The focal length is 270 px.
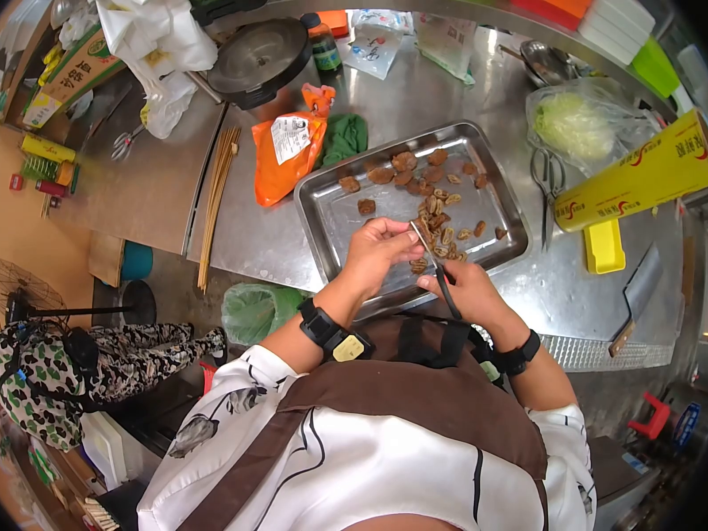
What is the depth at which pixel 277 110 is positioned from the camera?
502 millimetres

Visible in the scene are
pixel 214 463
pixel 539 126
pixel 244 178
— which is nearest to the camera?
pixel 214 463

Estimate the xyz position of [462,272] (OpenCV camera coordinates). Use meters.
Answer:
(0.143, 0.009, 0.339)

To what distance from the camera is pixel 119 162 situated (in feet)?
2.142

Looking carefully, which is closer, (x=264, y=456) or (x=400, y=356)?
(x=264, y=456)

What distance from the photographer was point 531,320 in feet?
1.500

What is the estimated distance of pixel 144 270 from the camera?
1.307 metres

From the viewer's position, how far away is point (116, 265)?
3.689 feet

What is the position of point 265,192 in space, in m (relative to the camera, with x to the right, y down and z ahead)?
(-0.182, -0.152, 0.531)

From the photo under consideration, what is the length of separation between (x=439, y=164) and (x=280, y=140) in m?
0.310

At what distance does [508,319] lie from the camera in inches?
12.02

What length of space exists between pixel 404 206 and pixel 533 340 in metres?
0.335

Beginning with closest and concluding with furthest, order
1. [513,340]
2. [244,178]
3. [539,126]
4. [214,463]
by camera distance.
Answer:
[214,463], [513,340], [539,126], [244,178]

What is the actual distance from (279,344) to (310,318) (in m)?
0.053

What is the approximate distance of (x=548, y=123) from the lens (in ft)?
1.255

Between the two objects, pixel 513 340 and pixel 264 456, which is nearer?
pixel 264 456

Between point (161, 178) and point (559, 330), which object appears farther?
point (161, 178)

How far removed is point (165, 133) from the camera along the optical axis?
1.908 ft

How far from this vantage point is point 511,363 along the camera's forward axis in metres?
0.303

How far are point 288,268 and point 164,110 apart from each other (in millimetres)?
588

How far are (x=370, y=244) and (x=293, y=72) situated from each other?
0.342 m

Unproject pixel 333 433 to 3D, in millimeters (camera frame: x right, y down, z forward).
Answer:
(-12, 118, 165)

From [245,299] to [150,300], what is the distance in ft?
3.140
